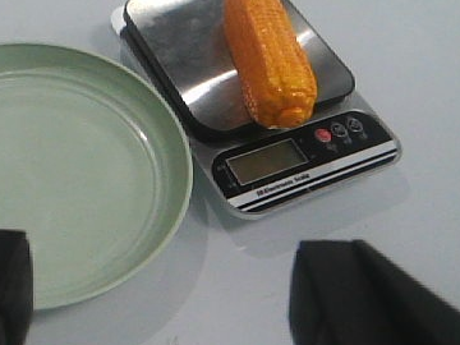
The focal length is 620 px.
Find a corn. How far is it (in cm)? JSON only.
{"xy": [277, 81], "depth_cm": 38.8}
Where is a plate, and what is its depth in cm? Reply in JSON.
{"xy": [47, 142], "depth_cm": 41.5}
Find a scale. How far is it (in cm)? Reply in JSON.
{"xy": [263, 170], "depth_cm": 41.0}
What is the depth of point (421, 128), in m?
0.499
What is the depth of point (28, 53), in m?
0.440
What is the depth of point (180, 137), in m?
0.407
